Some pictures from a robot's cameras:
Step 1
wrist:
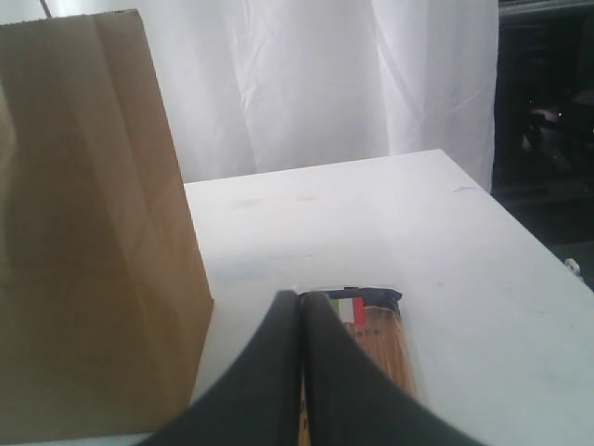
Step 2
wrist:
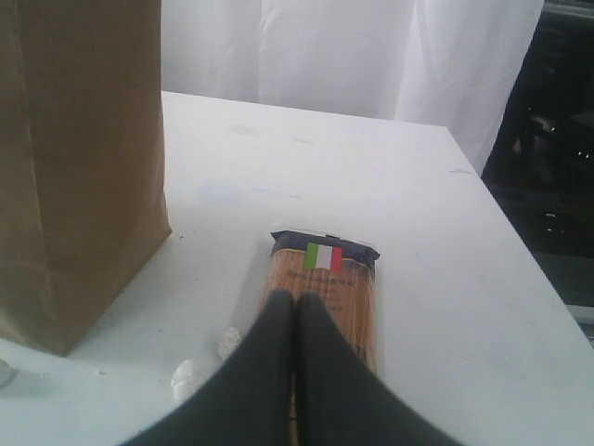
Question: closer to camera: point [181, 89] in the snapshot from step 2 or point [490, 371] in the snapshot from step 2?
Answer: Point [490, 371] in the snapshot from step 2 is nearer the lens.

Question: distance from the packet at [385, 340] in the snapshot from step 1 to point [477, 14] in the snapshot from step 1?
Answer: I get 570 mm.

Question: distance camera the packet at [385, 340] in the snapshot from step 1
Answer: Roughly 345 mm from the viewpoint.

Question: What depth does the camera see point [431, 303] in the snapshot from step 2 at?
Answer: About 370 mm.

